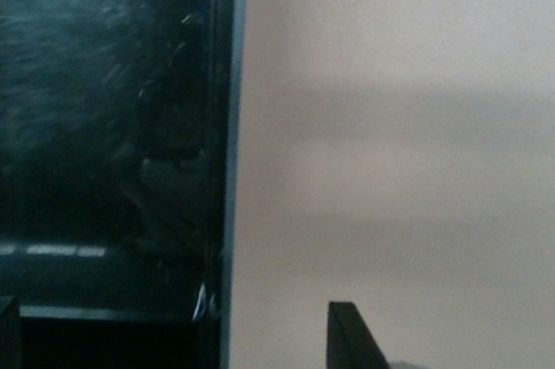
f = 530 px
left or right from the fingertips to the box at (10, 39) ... Left.
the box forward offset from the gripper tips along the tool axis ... 12.9 cm.
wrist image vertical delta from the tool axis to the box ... 9.1 cm up.
